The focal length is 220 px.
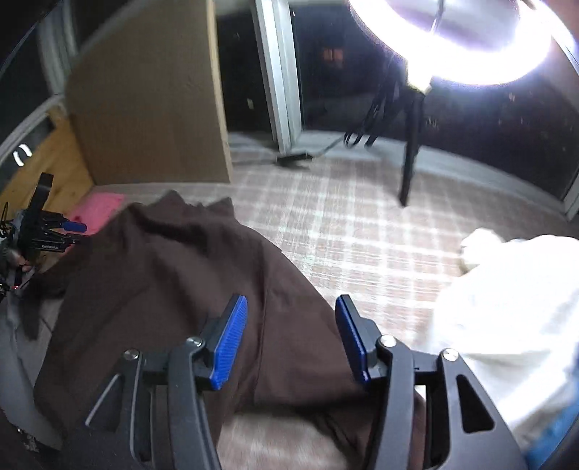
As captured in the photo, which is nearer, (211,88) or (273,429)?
(273,429)

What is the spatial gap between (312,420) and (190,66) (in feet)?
1.646

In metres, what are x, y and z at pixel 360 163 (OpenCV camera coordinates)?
(0.145, -0.164, 0.431)

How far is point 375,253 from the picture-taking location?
30.8 centimetres

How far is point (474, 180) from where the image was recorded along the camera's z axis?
1.217ft

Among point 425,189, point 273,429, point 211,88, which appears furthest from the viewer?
point 425,189

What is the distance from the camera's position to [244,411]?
0.196m

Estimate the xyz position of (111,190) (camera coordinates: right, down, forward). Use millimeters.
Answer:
(-530, -152, 486)

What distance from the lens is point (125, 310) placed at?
0.910ft

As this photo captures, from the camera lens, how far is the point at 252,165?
46.1 centimetres

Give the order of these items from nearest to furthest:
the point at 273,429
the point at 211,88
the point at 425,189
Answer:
the point at 273,429 → the point at 211,88 → the point at 425,189

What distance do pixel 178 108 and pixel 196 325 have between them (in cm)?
35.0

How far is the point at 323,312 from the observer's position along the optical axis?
25.8cm

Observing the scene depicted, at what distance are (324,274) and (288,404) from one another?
0.570ft

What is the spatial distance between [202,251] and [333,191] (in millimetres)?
247

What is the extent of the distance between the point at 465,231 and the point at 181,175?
1.905 ft

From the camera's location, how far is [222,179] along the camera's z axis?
1.389 feet

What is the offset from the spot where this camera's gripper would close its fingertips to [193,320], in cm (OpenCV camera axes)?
(-13.2, 6.9, 13.7)

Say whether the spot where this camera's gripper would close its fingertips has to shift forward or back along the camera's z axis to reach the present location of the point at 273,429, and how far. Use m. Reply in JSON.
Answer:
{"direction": "forward", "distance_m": 0.052}

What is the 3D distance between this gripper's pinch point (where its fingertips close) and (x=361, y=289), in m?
0.177

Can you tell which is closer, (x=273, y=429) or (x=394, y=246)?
(x=273, y=429)

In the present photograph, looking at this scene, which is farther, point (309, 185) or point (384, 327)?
point (309, 185)

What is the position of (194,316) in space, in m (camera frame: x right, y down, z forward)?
(-0.131, 0.102, 0.269)

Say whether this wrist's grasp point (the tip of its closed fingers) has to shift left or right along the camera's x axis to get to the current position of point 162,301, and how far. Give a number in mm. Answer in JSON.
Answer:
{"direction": "left", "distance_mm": 194}

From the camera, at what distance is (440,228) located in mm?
323

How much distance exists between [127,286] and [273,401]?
301 millimetres

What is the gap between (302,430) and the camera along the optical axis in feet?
0.587
